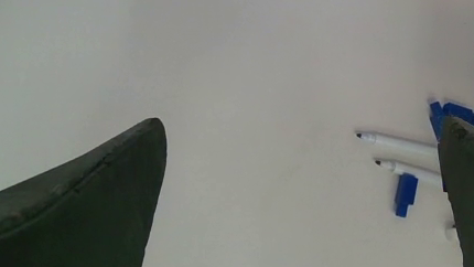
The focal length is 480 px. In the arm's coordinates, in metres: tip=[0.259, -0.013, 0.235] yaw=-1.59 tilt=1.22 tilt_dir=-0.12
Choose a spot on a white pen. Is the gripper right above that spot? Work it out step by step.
White pen: pixel (399, 142)
Spot straight below the gripper: (228, 187)
Error right in the image: about 0.142 m
Error up in the image: about 0.039 m
Image right, in the arm's axes = (cos(yaw), sin(yaw)) = (cos(-1.59), sin(-1.59)) = (-0.019, -1.000)
Image up, in the arm's axes = (-sin(yaw), cos(yaw)) = (1.000, -0.019)
Move = error right * image right + error up * image up = 0.142 * (-0.019, -1.000) + 0.039 * (1.000, -0.019) = (0.036, -0.143) m
Goal = tip + move = (0.259, -0.013) + (0.036, -0.143) = (0.295, -0.156) m
Length of the move = sqrt(0.036^2 + (-0.143)^2) = 0.147 m
Lined up (within 0.02 m)? 0.147 >= 0.02, so no
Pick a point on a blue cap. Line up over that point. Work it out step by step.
Blue cap: pixel (406, 190)
Spot straight below the gripper: (228, 187)
Error right in the image: about 0.144 m
Error up in the image: about -0.001 m
Image right, in the arm's axes = (cos(yaw), sin(yaw)) = (cos(-1.59), sin(-1.59)) = (-0.019, -1.000)
Image up, in the arm's axes = (-sin(yaw), cos(yaw)) = (1.000, -0.019)
Move = error right * image right + error up * image up = 0.144 * (-0.019, -1.000) + (-0.001) * (1.000, -0.019) = (-0.004, -0.144) m
Goal = tip + move = (0.259, -0.013) + (-0.004, -0.144) = (0.255, -0.157) m
Length of the move = sqrt((-0.004)^2 + (-0.144)^2) = 0.144 m
Lined up to begin with (within 0.02 m)? 0.144 >= 0.02, so no
